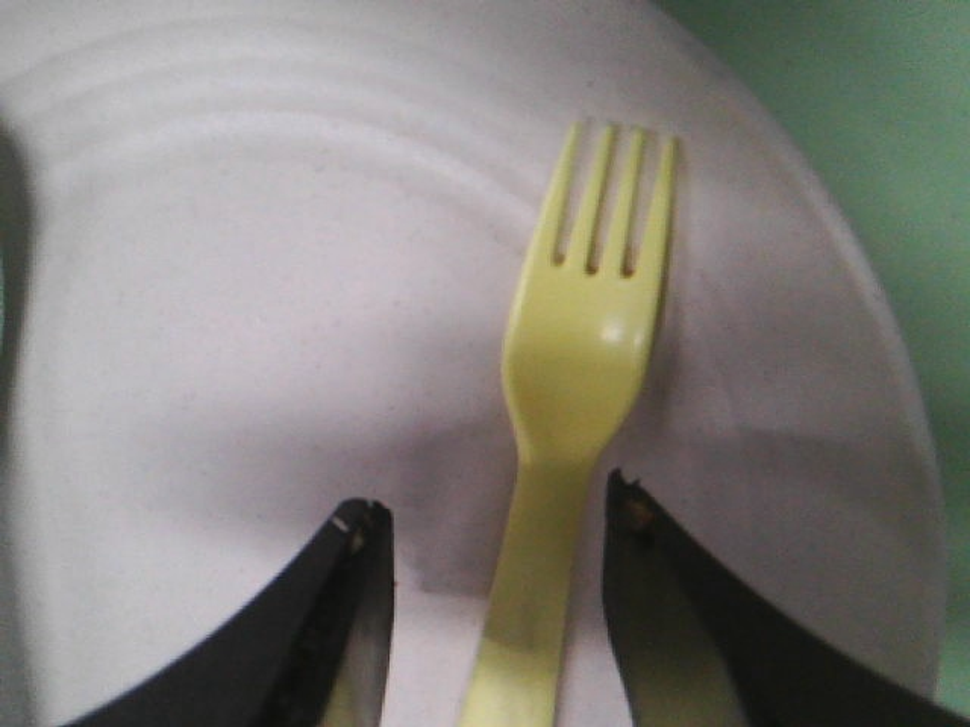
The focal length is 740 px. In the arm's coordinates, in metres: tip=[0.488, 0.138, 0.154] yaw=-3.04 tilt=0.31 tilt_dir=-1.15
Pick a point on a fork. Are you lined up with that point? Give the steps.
Fork: at (584, 318)
Going straight down, the gripper lands at: (506, 523)
Gap right in the picture ≈ 0.015 m
Gap up in the picture ≈ 0.036 m
Picture right, in the arm's axes = (cos(yaw), sin(yaw)) = (cos(-3.04), sin(-3.04)) = (-0.995, -0.101)
Picture up, in the arm's axes = (-sin(yaw), cos(yaw)) = (0.101, -0.995)
Move = gap right · picture right + gap up · picture up = 0.015 · (-0.995, -0.101) + 0.036 · (0.101, -0.995) = (-0.011, -0.037) m
Goal = tip + move = (0.488, 0.138) + (-0.011, -0.037) = (0.477, 0.101) m
Distance to move = √((-0.011)² + (-0.037)²) = 0.039 m
Lined up (within 0.02 m)? 0.039 ≥ 0.02, so no
